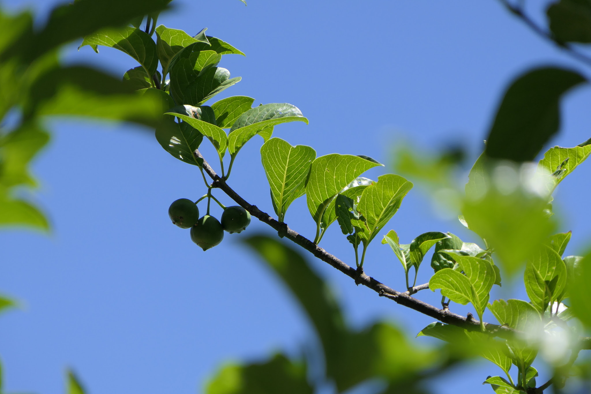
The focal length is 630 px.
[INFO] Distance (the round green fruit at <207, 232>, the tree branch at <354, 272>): 0.071 meters
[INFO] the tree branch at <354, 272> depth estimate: 0.223 meters
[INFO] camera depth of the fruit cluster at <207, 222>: 0.264 meters
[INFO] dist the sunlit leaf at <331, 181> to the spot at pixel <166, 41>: 0.089 meters
